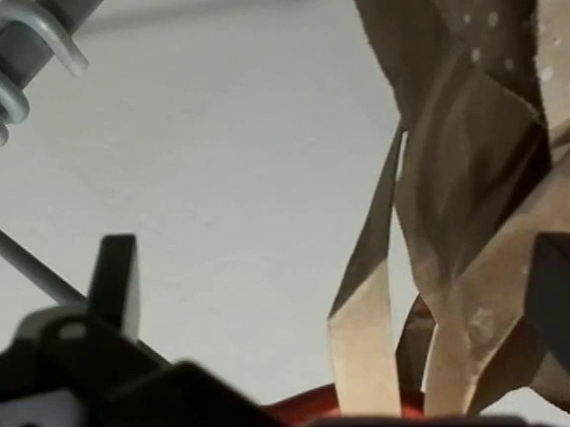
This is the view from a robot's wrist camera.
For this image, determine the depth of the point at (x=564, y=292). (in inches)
6.1
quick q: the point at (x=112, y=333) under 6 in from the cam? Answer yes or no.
yes
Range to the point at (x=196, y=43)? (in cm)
60.9
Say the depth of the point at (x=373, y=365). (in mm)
214
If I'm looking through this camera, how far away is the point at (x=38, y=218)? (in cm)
52.1
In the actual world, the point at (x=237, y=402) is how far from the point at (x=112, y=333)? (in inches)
1.2
